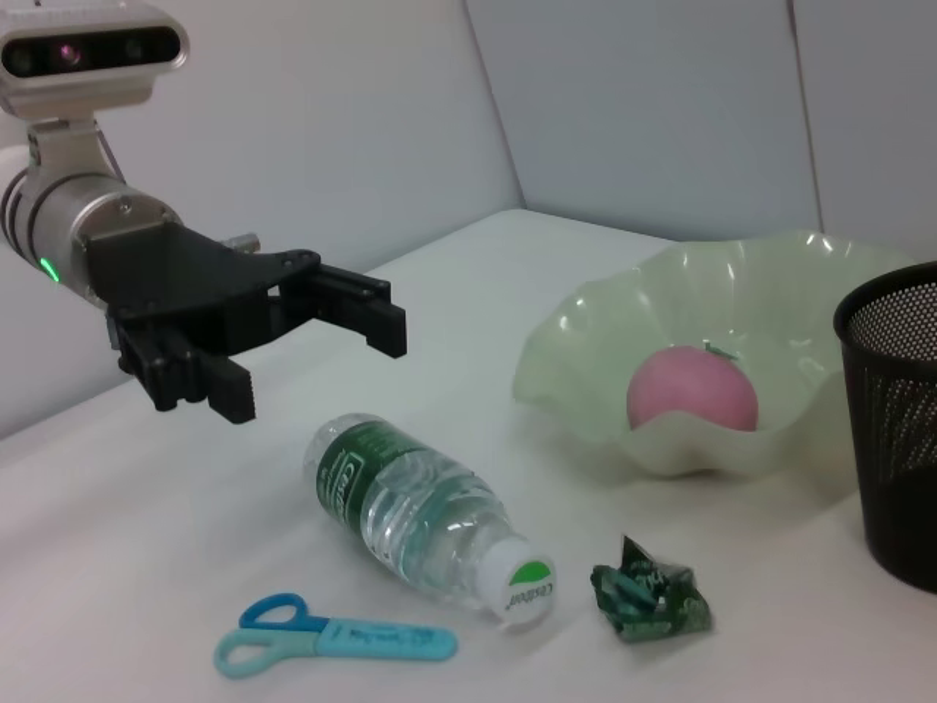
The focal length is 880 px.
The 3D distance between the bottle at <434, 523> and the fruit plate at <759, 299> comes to 26 cm.
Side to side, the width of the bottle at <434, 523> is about 6 cm.
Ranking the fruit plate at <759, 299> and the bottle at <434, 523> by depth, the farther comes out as the fruit plate.
